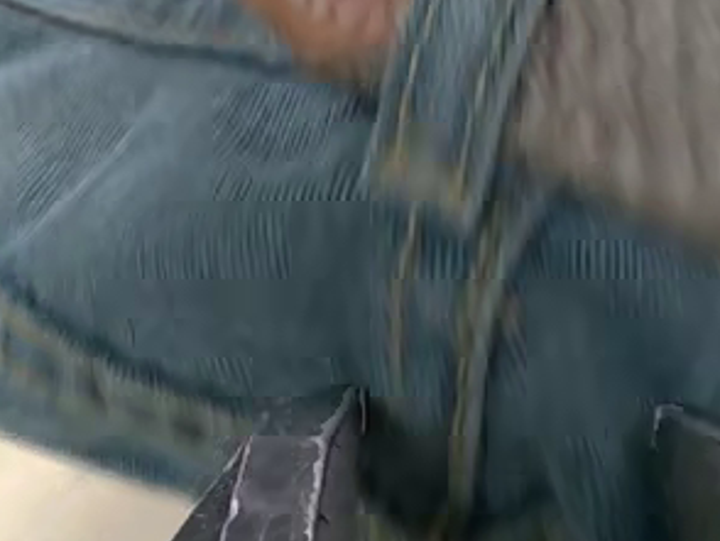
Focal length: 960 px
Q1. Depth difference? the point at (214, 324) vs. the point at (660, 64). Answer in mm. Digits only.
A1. 23

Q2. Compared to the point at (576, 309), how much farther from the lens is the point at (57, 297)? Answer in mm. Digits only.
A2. 22

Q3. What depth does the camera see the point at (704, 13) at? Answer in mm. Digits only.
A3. 87

